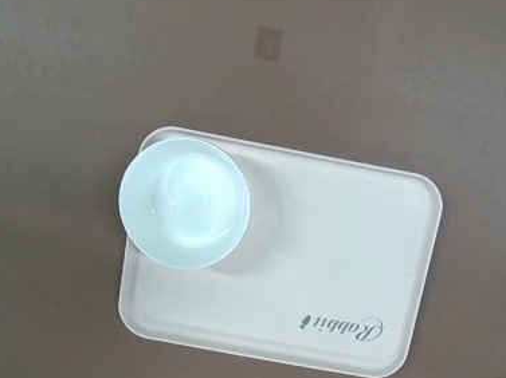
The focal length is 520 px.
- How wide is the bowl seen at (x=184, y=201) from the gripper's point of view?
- About 5 inches, judging by the image.
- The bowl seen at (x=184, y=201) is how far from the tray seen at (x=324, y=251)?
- Approximately 6 inches.
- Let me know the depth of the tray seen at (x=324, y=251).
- I'd say 21 inches.
